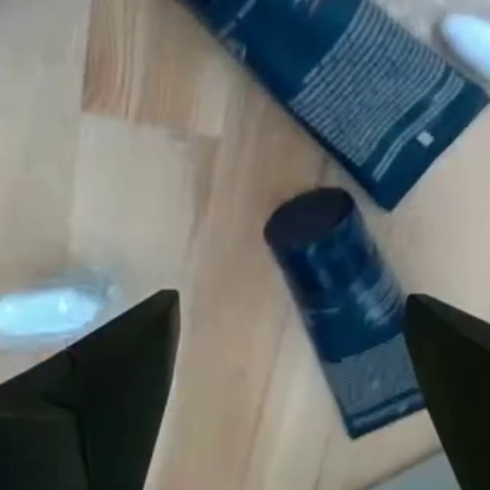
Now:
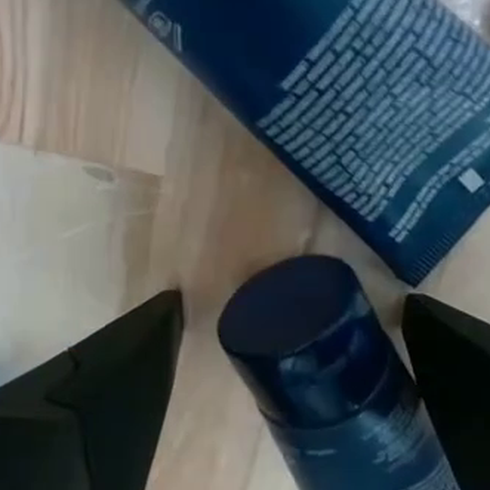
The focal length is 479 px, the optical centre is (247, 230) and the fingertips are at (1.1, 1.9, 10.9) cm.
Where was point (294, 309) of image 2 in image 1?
[310, 218]
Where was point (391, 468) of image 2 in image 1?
[374, 326]
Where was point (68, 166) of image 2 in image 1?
[157, 133]
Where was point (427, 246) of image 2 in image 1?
[397, 182]
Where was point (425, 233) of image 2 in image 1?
[395, 173]
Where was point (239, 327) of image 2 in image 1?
[277, 231]
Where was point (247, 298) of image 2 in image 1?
[284, 214]
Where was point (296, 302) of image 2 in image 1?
[312, 214]
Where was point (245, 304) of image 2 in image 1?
[282, 217]
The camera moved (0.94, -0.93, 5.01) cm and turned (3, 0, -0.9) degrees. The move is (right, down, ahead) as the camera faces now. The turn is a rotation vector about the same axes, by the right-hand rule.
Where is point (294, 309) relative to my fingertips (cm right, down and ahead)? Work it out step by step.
Same point in image 1: (310, 218)
Lens distortion: small
Corrected for the turn = (310, 218) rotated by (-3, 0, 0.9) degrees = (310, 244)
Shift in y = 244 - 309 = -65 px
Pixels from centre = 244 - 230 = 14 px
Depth = (focal length * move down - pixels from centre * move ahead) / shift = (479 * (-0.93) - 14 * 5.01) / (-65) = (-445.47 - 70.14) / (-65) = -515.61 / (-65) = 7.9 cm
Right of the camera = (x - centre x) * depth / focal length = (294 - 247) * 7.9 / 479 = 0.8 cm
Down from the camera = (y - centre y) * depth / focal length = (309 - 230) * 7.9 / 479 = 1.3 cm
Offset = (right, down, depth) - fingertips = (0.8, 1.3, 7.9) - (1.1, 1.9, 10.9) = (-0.3, -0.6, -3.0) cm
Is that point where the fingertips would close? maybe
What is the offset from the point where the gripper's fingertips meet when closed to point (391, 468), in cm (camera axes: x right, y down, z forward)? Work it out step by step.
Same point in image 1: (374, 326)
Lens distortion: small
Corrected for the turn = (374, 326) rotated by (-3, 0, 0.9) degrees = (374, 354)
Shift in y = 354 - 468 = -114 px
Pixels from centre = 354 - 230 = 124 px
Depth = (focal length * move down - pixels from centre * move ahead) / shift = (479 * (-0.93) - 124 * 5.01) / (-114) = (-445.47 - 621.24) / (-114) = -1066.71 / (-114) = 9.4 cm
Right of the camera = (x - centre x) * depth / focal length = (391 - 247) * 9.4 / 479 = 2.8 cm
Down from the camera = (y - centre y) * depth / focal length = (468 - 230) * 9.4 / 479 = 4.7 cm
Offset = (right, down, depth) - fingertips = (2.8, 4.7, 9.4) - (1.1, 1.9, 10.9) = (1.7, 2.8, -1.5) cm
Is that point where the fingertips would close? no
